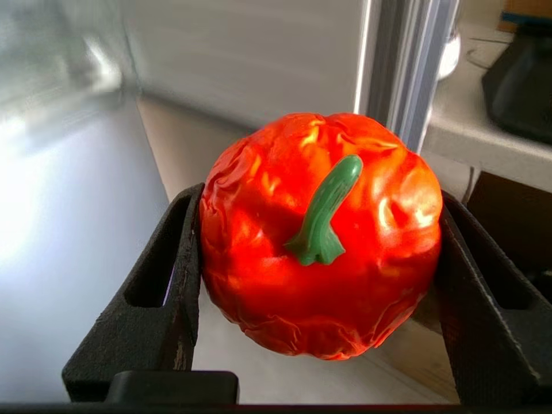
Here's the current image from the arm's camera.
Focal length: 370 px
Where along the depth axis is the point at (x=397, y=341), counting from the camera? Measure in meters. -> Approximately 0.897 m
Which one's nearer, the point at (x=127, y=27) or the point at (x=28, y=164)? -> The point at (x=127, y=27)
how far away is the point at (x=37, y=69) from the camera in this shot
Measure in meters. -> Approximately 0.608 m
The point at (x=119, y=59) or the point at (x=303, y=376), which one's closer? -> The point at (x=119, y=59)
Give me the range from the camera to the point at (x=514, y=246). Measure in meters. -> Approximately 1.247 m
